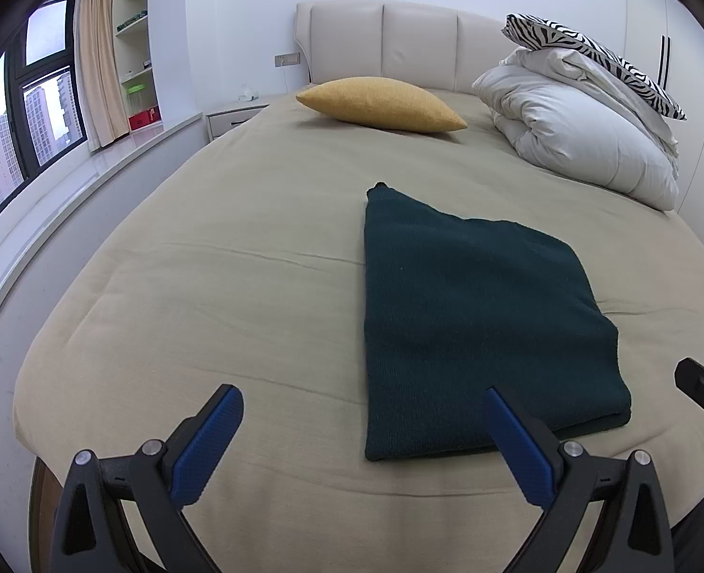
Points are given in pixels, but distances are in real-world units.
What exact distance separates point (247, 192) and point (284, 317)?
0.826 feet

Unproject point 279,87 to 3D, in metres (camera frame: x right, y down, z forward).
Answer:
(-0.479, -1.310, 1.540)

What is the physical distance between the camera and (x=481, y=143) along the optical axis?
630 mm

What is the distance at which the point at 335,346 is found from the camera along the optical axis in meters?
0.21

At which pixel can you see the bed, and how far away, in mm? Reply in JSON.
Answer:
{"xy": [228, 276], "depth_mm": 269}

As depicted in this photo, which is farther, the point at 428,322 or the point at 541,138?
the point at 541,138

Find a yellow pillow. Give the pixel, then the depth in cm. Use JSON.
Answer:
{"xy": [380, 106], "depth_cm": 58.2}

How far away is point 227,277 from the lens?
0.880ft

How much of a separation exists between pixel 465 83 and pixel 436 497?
1832mm

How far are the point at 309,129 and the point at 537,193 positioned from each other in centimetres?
53.9

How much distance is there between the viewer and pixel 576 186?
47.4 cm

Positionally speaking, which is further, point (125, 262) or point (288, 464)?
point (125, 262)

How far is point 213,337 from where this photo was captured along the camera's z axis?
218mm

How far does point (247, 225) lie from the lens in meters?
0.33

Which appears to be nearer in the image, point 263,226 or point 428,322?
point 428,322

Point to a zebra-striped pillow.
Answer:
(595, 54)

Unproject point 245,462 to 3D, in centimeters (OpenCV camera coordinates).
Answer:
(-6.9, 11.0, 15.0)

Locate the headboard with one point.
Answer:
(384, 39)

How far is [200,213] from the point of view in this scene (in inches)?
14.32

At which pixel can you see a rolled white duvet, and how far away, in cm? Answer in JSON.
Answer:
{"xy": [579, 148], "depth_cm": 43.4}

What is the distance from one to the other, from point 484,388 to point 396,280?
11.0cm

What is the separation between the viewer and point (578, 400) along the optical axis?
0.15 m
